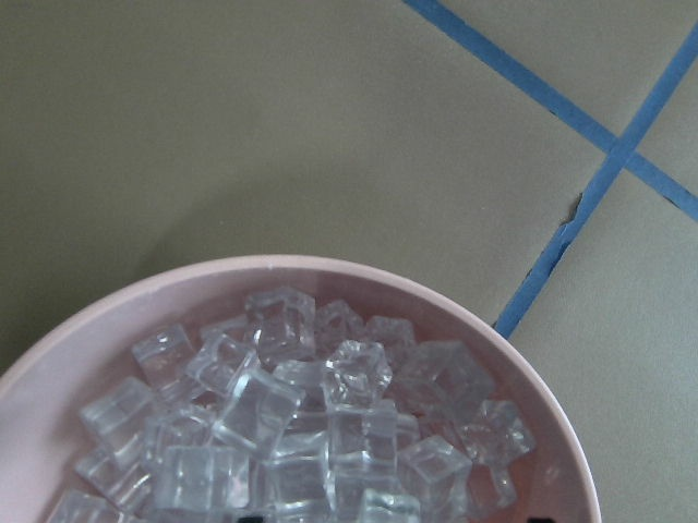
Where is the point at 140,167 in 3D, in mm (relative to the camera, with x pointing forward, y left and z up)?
(234, 98, 43)

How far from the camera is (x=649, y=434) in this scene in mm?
266

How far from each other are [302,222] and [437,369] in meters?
0.100

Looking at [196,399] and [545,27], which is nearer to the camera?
[196,399]

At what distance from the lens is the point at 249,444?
0.176m

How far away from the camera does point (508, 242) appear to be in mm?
253

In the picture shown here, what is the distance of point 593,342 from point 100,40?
28.1 cm

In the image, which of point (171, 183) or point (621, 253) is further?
point (621, 253)

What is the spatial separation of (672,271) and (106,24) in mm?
303

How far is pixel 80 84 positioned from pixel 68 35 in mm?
22

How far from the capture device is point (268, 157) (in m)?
0.240

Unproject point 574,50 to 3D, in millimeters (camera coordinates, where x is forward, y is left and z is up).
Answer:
(251, -112, 104)

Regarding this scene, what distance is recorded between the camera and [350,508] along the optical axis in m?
0.180

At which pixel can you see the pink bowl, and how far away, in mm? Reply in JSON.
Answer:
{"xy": [49, 392], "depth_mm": 163}

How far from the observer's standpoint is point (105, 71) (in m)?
0.231

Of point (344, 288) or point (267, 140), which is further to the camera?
point (267, 140)

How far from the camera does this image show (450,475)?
0.185m

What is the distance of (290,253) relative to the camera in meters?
0.243
